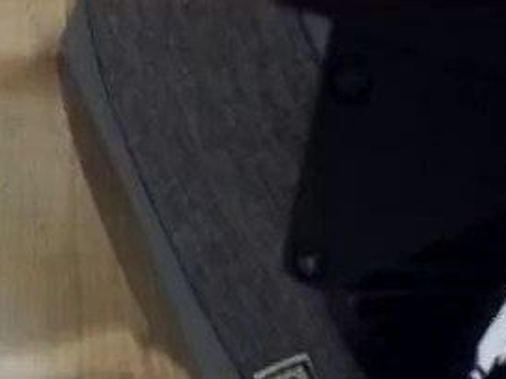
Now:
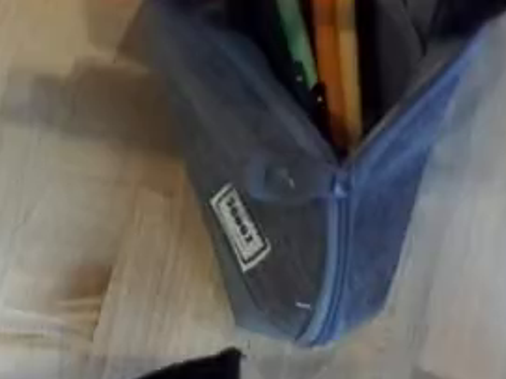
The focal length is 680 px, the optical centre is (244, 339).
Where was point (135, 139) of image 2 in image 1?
[53, 311]
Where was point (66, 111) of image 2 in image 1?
out of view
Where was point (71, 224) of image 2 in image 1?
out of view
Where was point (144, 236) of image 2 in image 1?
out of view
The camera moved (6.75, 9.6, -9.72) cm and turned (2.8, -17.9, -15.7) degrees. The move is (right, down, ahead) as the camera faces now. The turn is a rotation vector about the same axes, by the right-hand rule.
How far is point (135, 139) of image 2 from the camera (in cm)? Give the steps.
Match in image 1: (53, 311)
Lens distortion: small
Corrected for the turn = (53, 311) rotated by (-2.8, 17.9, 15.7) degrees = (277, 324)
Shift in y = 324 - 139 = 185 px
Pixels from centre = 324 - 339 = -15 px
Depth = (focal length * move down - pixels from centre * move ahead) / shift = (680 * 9.6 - (-15) * (-9.72)) / 185 = (6528 - 145.8) / 185 = 6382.2 / 185 = 34.5 cm
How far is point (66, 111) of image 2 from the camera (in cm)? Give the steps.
Match in image 1: out of view, so can't triangulate
Estimated depth ≈ 34.4 cm
